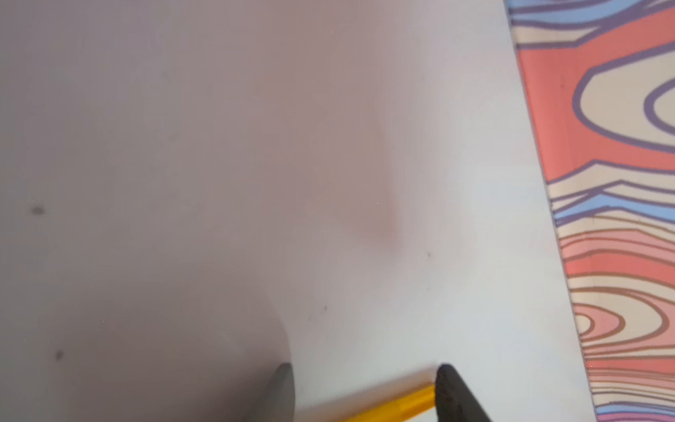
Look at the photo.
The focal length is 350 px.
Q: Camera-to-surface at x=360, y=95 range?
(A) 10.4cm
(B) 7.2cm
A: (A)
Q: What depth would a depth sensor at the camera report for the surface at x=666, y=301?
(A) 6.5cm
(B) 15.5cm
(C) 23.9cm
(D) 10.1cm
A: (C)
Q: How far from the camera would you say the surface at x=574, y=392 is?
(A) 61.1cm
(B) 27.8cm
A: (B)
